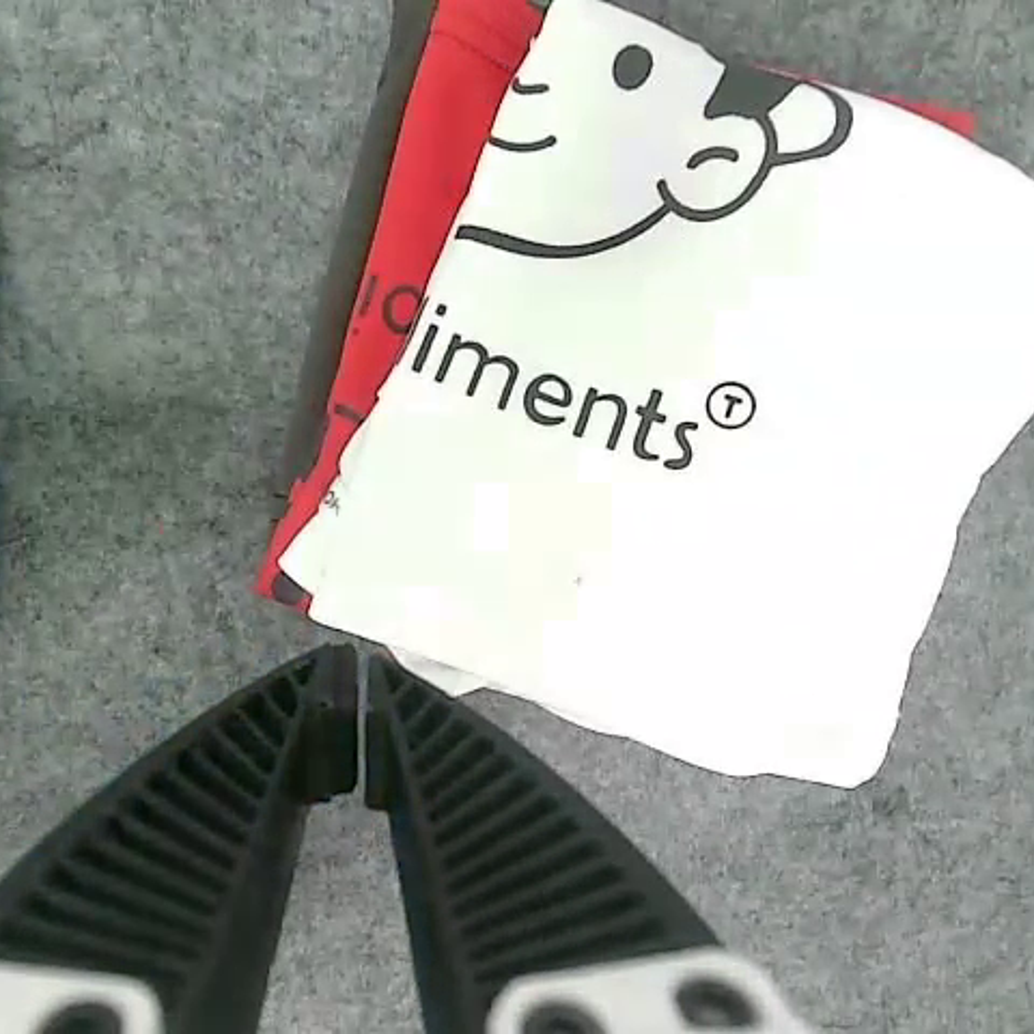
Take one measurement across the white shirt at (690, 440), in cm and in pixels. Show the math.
Actual size ≈ 15.9 cm
Edges: (561, 712), (856, 96)
Apparent size = √((856 − 561)² + (712 − 96)²) = 683 px
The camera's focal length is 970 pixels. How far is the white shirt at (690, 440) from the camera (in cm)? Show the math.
Depth = focal length × actual size / apparent size = 970 × 15.9 / 683 = 22.6 cm
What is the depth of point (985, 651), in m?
0.320
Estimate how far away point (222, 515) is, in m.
0.274
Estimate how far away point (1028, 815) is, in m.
0.327
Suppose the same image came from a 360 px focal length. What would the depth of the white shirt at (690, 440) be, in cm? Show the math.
Depth = focal length × actual size / apparent size = 360 × 15.9 / 683 = 8.4 cm
